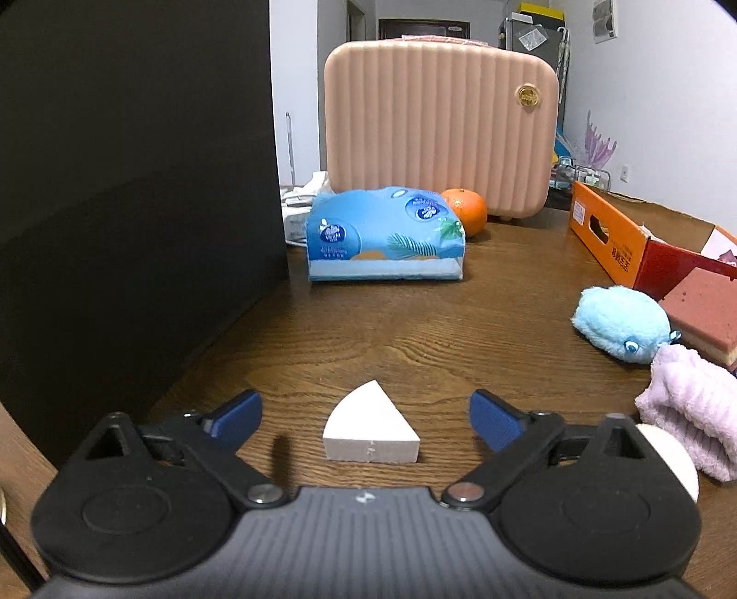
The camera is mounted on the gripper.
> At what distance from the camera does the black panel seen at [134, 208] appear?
~0.144 m
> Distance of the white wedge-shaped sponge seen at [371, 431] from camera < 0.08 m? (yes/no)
No
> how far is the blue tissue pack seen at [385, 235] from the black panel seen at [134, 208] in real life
~0.185 m
